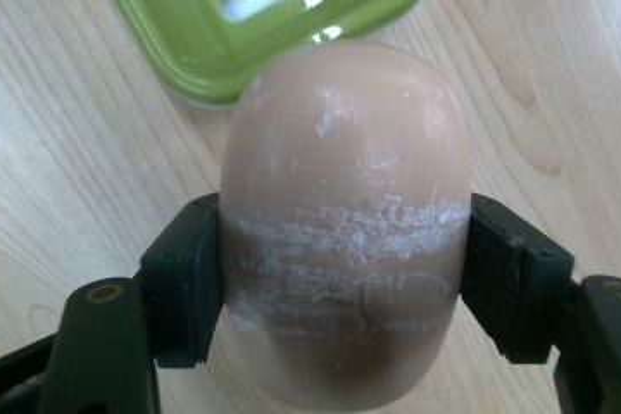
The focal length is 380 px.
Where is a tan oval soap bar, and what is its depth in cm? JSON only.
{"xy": [345, 194], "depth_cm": 6.3}
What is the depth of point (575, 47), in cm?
14.8
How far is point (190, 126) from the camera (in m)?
0.144
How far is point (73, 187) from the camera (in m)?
0.146
